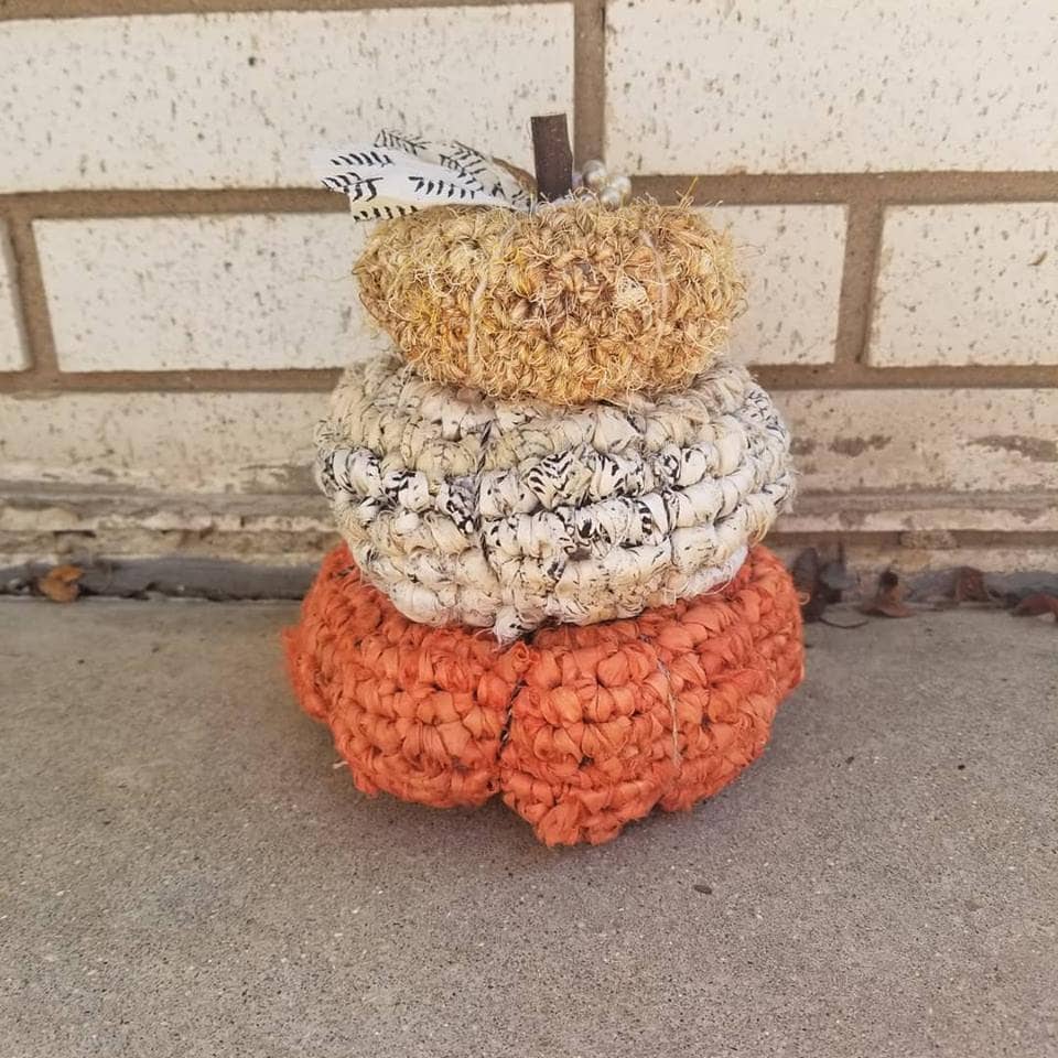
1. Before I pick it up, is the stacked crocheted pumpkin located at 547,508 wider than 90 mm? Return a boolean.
True
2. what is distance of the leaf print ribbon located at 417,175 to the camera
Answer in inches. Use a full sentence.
Measured from the camera, the leaf print ribbon located at 417,175 is 20.5 in away.
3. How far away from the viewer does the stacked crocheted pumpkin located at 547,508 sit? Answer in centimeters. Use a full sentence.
The z-distance from the camera to the stacked crocheted pumpkin located at 547,508 is 52.2 cm.
